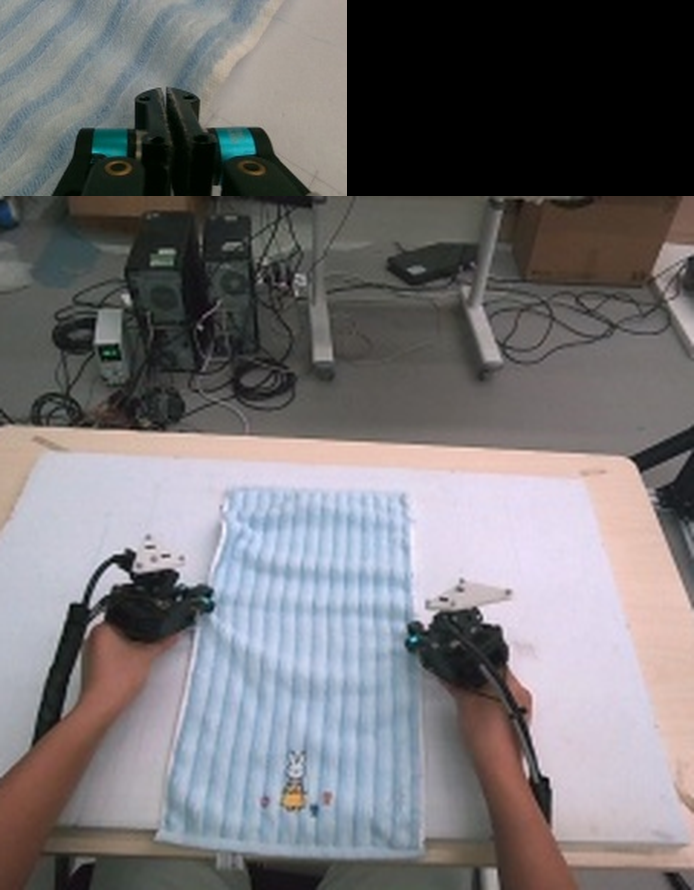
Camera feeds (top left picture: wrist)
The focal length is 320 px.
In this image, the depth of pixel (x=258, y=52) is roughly 5.5 in.
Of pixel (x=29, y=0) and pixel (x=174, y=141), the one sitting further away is pixel (x=29, y=0).
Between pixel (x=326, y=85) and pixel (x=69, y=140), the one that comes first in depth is pixel (x=69, y=140).
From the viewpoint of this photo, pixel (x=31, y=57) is 4.8 in away.
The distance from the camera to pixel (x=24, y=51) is 4.8 in.
